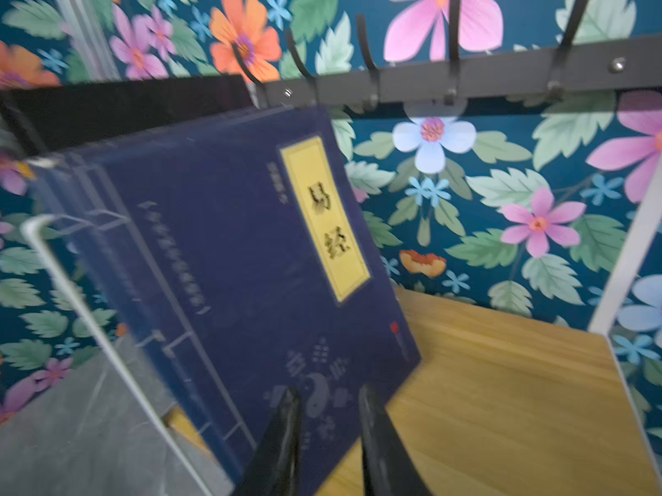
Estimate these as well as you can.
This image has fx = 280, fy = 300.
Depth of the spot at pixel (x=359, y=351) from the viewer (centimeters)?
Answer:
19.2 centimeters
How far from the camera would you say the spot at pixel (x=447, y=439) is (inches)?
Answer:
7.1 inches
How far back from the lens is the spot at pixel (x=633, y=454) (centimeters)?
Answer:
16.5 centimeters
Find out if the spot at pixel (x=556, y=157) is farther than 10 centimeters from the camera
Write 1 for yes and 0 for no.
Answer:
1
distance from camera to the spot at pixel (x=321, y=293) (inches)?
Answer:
6.7 inches
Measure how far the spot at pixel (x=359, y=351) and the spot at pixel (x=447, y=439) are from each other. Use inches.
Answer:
2.8 inches
